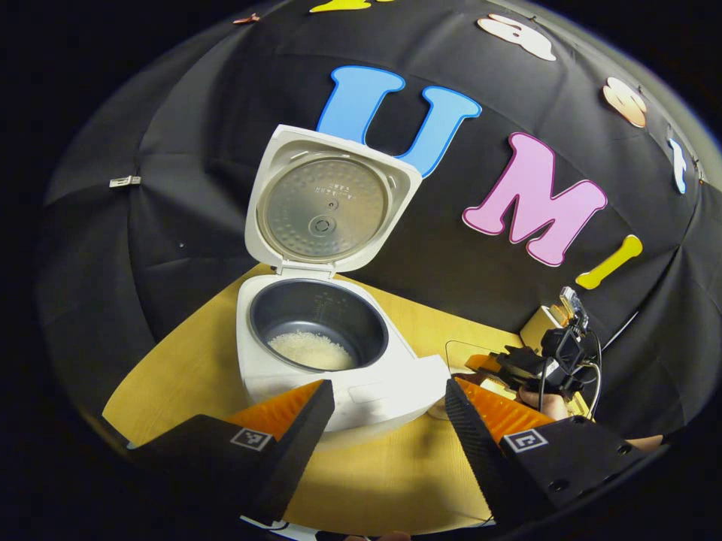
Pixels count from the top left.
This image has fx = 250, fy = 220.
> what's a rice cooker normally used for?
It's used to cook rice and keep it warm.
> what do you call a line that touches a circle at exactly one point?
It's called a tangent.
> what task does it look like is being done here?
Preparing rice in a cooker, by the look of it
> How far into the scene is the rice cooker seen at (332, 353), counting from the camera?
From where the picture was taken, the rice cooker seen at (332, 353) is about 39.0 cm away.
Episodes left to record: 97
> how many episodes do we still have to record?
97 episodes
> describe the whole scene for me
A fisheye view shows a white appliance with its lid open on a yellow wooden table, with white grains in its dark inner pot. Black gripper jaws with orange pads and square markers reach in from the bottom, and another gripper-like device is at the right. Behind it is a black fabric backdrop with large colorful letters.
